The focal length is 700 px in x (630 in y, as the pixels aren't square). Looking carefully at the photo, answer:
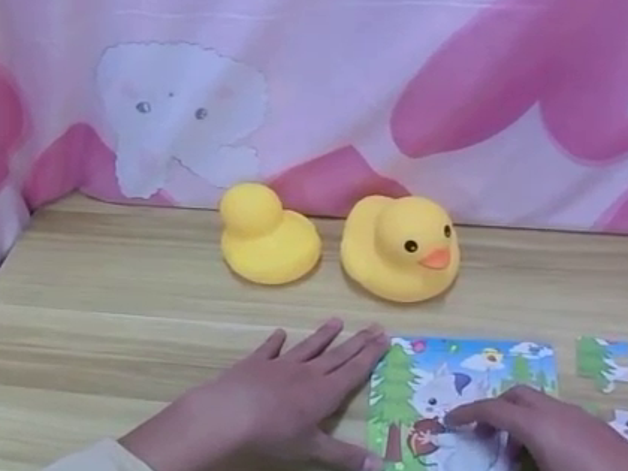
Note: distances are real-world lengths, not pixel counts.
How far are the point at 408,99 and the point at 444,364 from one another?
0.25m

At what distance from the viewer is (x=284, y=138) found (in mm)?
661

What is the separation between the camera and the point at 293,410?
1.543 feet

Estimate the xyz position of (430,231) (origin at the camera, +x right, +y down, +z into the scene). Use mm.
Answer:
(95, -4, 570)

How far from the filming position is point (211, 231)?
2.587ft

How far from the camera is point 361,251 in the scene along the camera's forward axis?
0.62 m

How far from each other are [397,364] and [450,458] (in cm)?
9.8

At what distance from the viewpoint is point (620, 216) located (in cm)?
65.4

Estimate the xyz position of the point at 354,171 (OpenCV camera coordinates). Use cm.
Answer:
(3.8, -6.5, 65.3)

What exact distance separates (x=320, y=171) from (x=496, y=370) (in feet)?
0.83

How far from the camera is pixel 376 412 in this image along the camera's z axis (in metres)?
0.55

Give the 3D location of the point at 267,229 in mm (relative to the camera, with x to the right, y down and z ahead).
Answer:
(-43, -6, 634)

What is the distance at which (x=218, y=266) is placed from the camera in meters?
0.68

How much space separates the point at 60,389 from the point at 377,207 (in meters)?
0.32

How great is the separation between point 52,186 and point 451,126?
0.42 meters

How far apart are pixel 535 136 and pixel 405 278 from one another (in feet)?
0.59

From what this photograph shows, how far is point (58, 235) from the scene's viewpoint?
0.73m

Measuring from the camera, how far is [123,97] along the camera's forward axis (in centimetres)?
64.3
